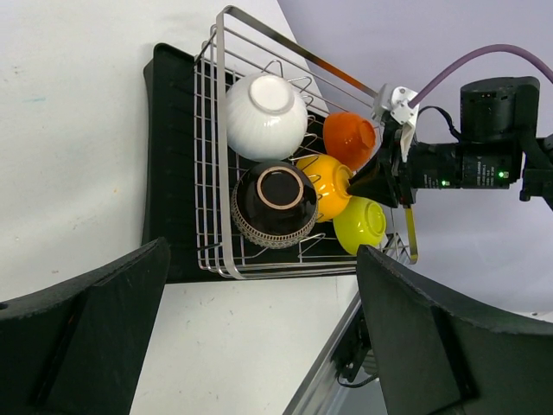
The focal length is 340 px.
Input: Is the black tray @ (168,156) at a distance of less than 400 mm from the tips of the gripper fingers?
Output: yep
